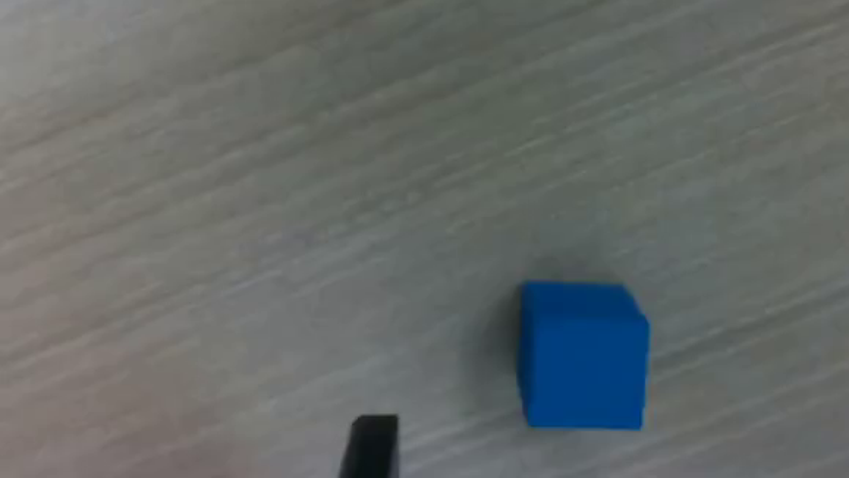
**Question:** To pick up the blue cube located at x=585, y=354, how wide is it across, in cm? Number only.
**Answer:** 3.0

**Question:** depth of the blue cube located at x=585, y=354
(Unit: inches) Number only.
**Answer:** 7.7

